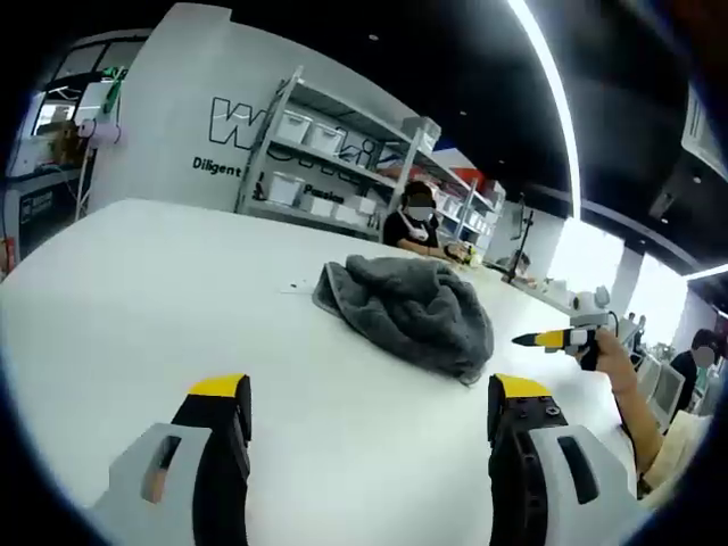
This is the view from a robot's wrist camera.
Can you tell how far pixel (346, 96) is from the camera? Use cm.
235 cm
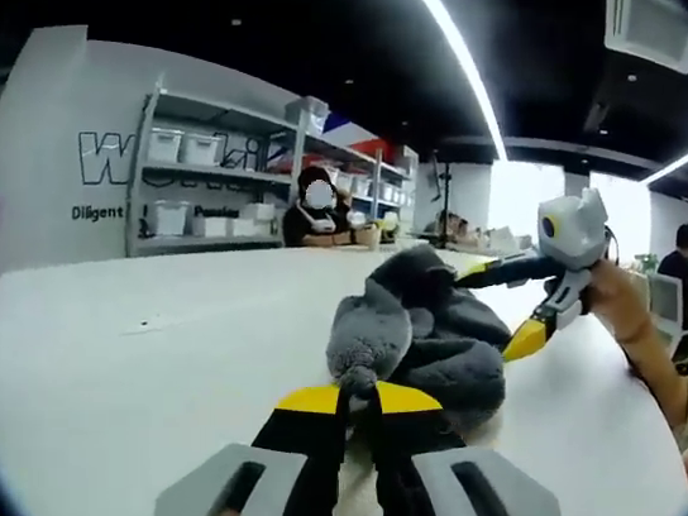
Can you tell how far pixel (270, 129) is from the camera? Use cm.
252 cm
